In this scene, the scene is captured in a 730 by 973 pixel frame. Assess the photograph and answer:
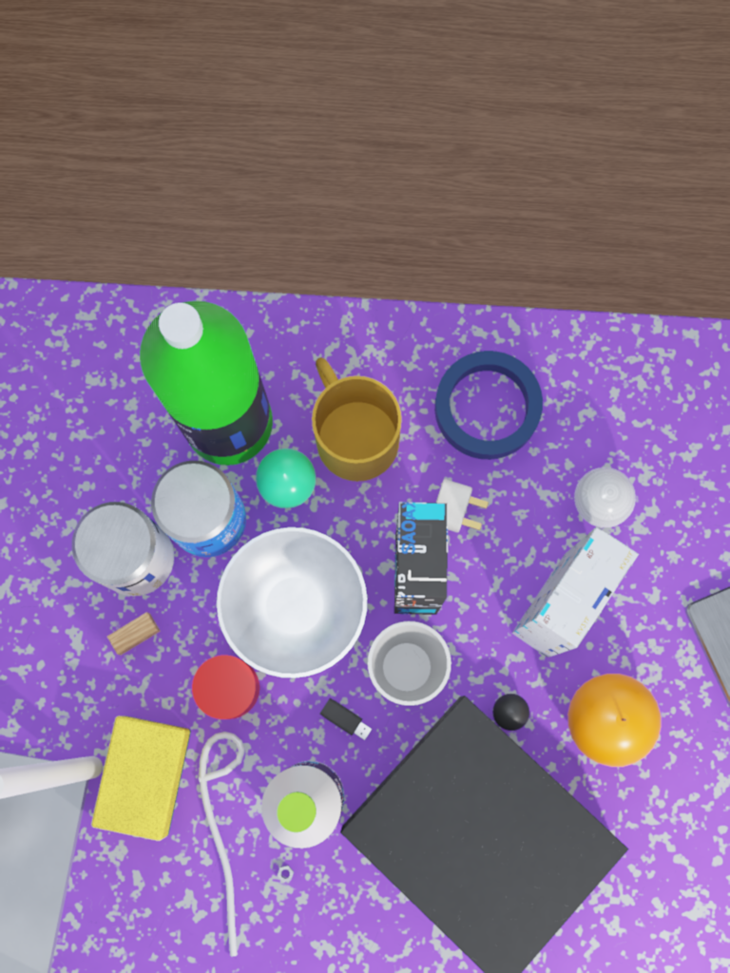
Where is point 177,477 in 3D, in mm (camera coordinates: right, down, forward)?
(-166, -8, 1096)

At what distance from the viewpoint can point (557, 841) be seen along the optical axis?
107.9 centimetres

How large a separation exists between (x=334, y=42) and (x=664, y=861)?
62.48 inches

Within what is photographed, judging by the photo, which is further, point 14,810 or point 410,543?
point 14,810

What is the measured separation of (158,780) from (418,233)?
1.27m

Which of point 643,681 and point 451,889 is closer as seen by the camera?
point 451,889

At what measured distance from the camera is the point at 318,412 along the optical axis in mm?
1154

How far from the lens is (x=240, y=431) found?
1.10 m

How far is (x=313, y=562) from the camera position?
1.18m

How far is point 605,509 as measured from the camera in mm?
1147

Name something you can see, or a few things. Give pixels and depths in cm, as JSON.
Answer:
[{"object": "plug", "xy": [344, 718], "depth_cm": 115.7}]

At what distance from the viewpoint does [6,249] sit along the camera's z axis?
84.03 inches

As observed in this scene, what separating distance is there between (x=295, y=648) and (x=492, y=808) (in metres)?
0.24

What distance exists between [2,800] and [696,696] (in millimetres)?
652

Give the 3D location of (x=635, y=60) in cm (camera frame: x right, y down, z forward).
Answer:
(47.7, -75.3, 219.1)

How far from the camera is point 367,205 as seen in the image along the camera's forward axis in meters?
2.14

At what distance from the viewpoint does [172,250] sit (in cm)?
213.2
